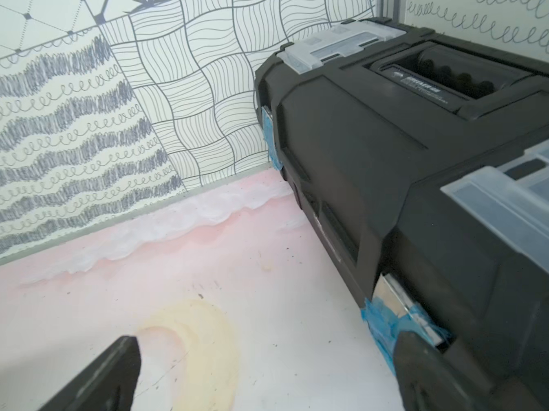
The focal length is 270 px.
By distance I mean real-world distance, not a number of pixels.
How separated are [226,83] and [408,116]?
0.31 metres

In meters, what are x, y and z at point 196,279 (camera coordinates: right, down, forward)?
(-0.105, 0.091, 0.366)

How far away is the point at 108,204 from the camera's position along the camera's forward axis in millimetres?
491

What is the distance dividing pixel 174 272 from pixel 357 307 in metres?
0.24

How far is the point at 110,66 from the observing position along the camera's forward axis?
0.37 m

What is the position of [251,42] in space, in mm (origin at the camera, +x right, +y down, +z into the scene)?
(-35, -227, 398)

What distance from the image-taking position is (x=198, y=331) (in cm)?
31.6

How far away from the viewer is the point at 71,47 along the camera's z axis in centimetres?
34.2

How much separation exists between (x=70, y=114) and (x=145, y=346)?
323mm

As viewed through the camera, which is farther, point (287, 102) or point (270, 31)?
point (270, 31)

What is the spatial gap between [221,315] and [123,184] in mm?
299

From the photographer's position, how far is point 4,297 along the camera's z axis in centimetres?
41.7

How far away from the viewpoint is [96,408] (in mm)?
71

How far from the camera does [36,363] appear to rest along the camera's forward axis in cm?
33.0

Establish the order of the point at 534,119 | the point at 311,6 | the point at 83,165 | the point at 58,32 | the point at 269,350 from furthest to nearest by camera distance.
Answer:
the point at 83,165 → the point at 311,6 → the point at 58,32 → the point at 269,350 → the point at 534,119

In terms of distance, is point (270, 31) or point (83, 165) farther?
point (83, 165)

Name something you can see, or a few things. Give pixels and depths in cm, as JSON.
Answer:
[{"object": "toolbox", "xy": [427, 190], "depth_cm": 15.1}]

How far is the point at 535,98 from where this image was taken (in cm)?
18.1
